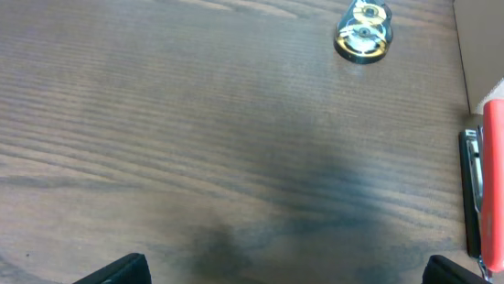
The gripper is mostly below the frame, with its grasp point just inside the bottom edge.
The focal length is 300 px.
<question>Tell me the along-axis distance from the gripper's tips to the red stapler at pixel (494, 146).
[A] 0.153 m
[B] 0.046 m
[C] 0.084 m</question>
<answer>C</answer>
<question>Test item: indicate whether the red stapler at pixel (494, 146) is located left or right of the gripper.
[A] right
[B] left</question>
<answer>A</answer>
